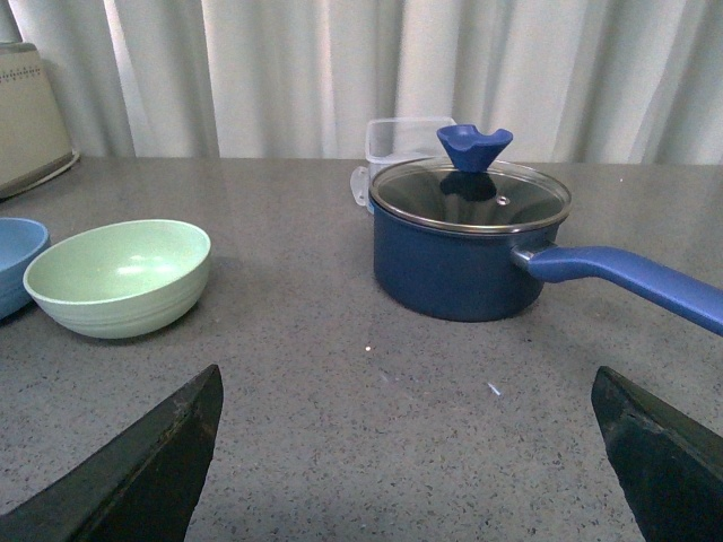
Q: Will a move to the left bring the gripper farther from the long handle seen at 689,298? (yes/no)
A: yes
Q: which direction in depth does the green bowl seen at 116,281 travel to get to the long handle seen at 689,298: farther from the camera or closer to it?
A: closer
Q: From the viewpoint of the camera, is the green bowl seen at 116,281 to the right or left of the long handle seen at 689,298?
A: left
